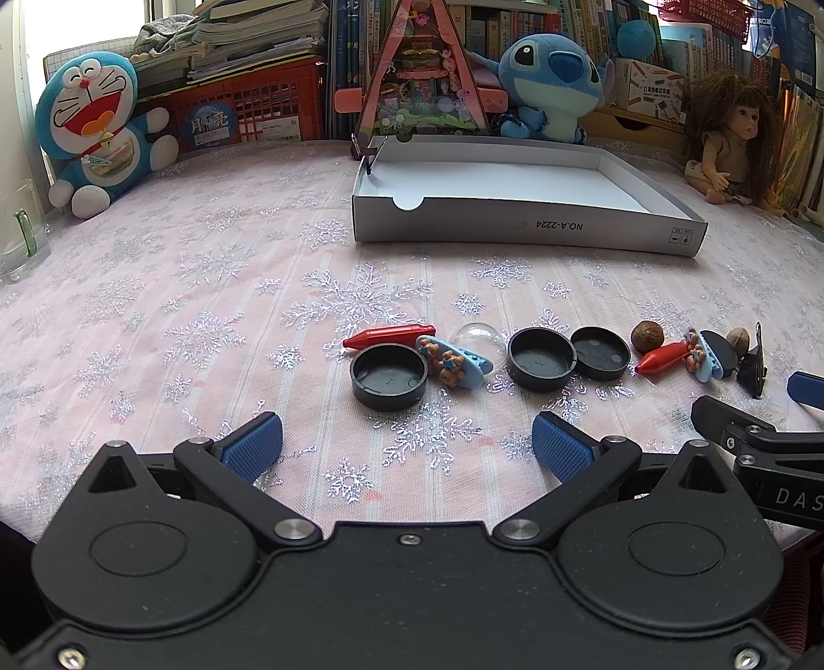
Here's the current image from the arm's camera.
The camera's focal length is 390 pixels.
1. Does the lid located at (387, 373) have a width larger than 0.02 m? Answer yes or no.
yes
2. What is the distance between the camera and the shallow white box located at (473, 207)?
roughly 24.9 cm
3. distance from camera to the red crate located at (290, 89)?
roughly 46.9 cm
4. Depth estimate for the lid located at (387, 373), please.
roughly 17.4 cm
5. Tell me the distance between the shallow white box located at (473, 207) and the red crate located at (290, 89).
roughly 40.9 cm
